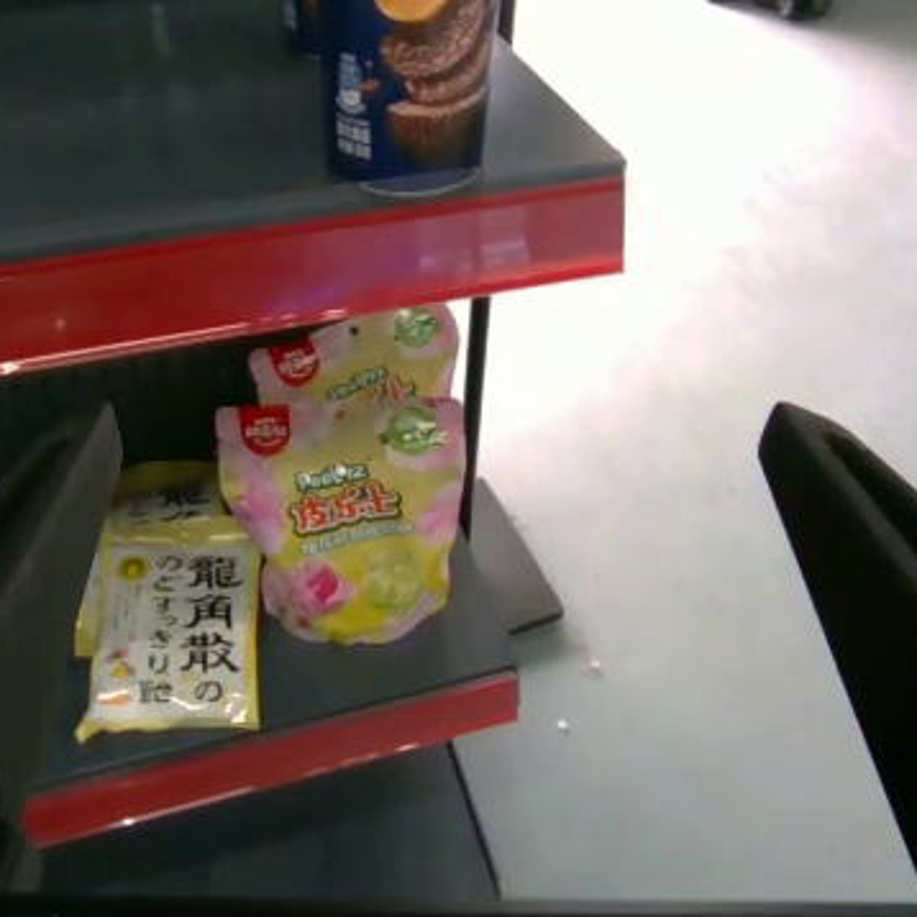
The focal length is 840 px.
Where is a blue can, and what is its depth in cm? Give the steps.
Pixel: (405, 47)
Edge pixels: (326, 97), (487, 97)
Size in pixels = 487 − 326 = 161 px
Real size ≈ 6.2 cm
Depth = focal length × real size ÷ size in pixels = 840 × 6.2 ÷ 161 = 32.3 cm
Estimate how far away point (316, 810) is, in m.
0.953
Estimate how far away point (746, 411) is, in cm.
158.8
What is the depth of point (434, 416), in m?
0.587
